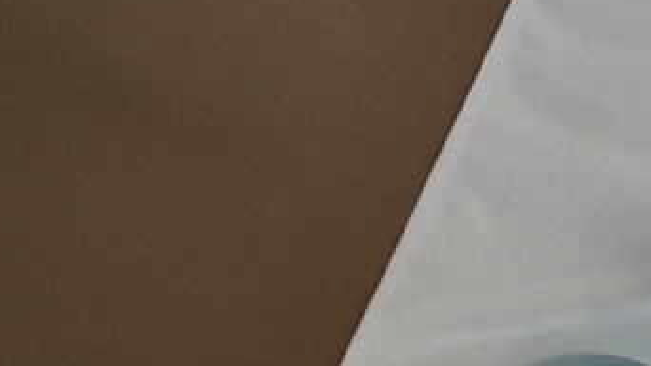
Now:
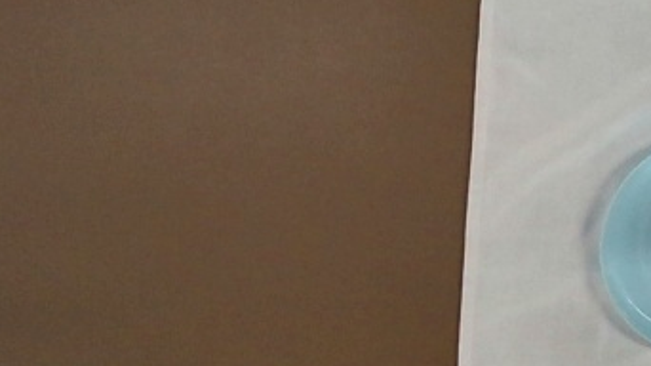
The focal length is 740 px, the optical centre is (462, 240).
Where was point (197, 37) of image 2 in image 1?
[116, 20]
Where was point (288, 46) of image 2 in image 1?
[218, 74]
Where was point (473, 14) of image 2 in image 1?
[444, 126]
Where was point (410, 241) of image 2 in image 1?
[276, 347]
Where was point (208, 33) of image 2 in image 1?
[131, 21]
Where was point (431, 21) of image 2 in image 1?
[392, 114]
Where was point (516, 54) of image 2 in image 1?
[476, 192]
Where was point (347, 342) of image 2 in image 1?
out of view
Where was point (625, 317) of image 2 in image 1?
out of view
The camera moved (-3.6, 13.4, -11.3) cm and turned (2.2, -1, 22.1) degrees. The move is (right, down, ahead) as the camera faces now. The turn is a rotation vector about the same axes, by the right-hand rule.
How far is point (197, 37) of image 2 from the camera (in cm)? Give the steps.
Match in image 1: (116, 20)
Lens distortion: small
Corrected for the turn = (116, 20) rotated by (-2.2, 1, -22.1) degrees = (83, 193)
Shift in y = 193 - 37 = 156 px
Pixels from centre = 193 - 240 = -47 px
Depth = (focal length × move down - pixels from centre × move ahead) / shift = (740 × 13.4 - (-47) × (-11.3)) / 156 = (9916 - 531.1) / 156 = 9384.9 / 156 = 60.2 cm
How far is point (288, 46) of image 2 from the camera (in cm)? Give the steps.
Match in image 1: (218, 74)
Lens distortion: small
Corrected for the turn = (218, 74) rotated by (-2.2, 1, -22.1) degrees = (195, 204)
Shift in y = 204 - 46 = 158 px
Pixels from centre = 204 - 240 = -36 px
Depth = (focal length × move down - pixels from centre × move ahead) / shift = (740 × 13.4 - (-36) × (-11.3)) / 158 = (9916 - 406.8) / 158 = 9509.2 / 158 = 60.2 cm
